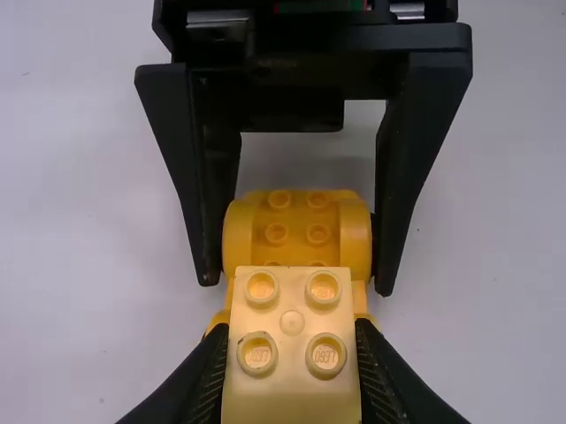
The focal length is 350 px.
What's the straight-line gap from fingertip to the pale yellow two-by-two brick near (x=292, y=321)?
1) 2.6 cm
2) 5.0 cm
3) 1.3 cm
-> 3
